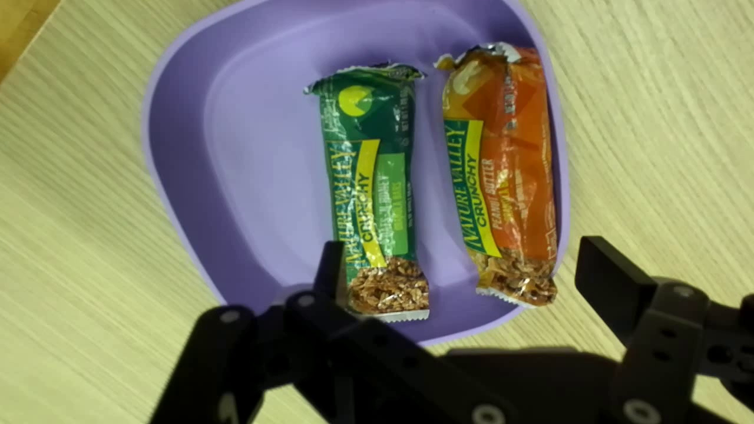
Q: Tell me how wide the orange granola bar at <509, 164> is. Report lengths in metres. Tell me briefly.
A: Edge to edge, the orange granola bar at <509, 164> spans 0.043m.
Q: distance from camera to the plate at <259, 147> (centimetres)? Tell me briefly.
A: The depth of the plate at <259, 147> is 22.1cm.
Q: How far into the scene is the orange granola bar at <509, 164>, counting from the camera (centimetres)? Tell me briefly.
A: The z-distance from the camera to the orange granola bar at <509, 164> is 17.5cm.
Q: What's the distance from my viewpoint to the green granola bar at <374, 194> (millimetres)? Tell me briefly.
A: The green granola bar at <374, 194> lies at roughly 200mm from the camera.
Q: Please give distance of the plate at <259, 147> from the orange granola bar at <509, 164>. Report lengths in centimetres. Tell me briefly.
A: As the crow flies, the plate at <259, 147> to the orange granola bar at <509, 164> is 12.4cm.
